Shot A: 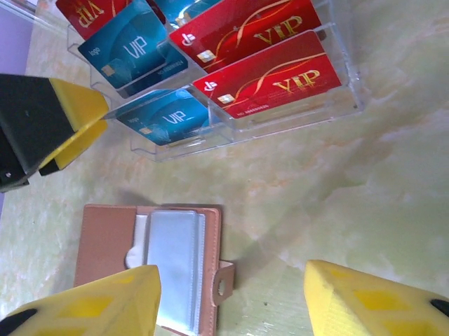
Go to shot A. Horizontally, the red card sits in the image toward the right.
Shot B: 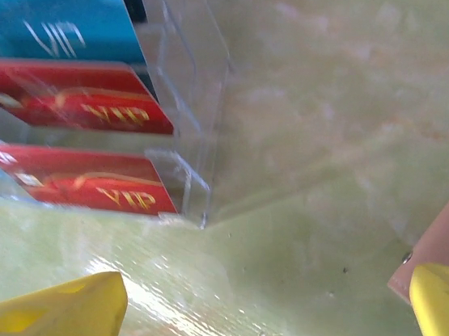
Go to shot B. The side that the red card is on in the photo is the left.
